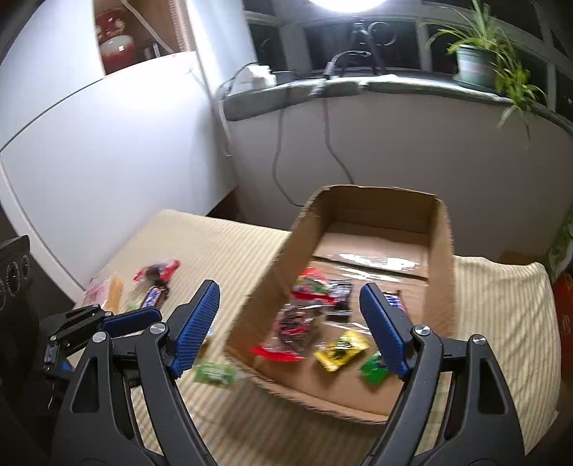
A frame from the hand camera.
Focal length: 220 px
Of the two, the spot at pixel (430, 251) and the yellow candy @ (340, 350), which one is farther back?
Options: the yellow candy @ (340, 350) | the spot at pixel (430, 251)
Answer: the spot at pixel (430, 251)
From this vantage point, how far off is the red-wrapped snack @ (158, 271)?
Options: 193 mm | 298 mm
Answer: 298 mm
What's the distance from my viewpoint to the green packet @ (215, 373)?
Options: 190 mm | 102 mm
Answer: 190 mm
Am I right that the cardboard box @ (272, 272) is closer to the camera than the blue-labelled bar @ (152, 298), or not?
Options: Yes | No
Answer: Yes
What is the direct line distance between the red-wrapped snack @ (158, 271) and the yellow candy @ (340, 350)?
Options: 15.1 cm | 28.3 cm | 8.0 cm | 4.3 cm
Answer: 28.3 cm
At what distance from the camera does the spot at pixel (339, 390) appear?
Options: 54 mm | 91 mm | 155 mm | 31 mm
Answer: 155 mm
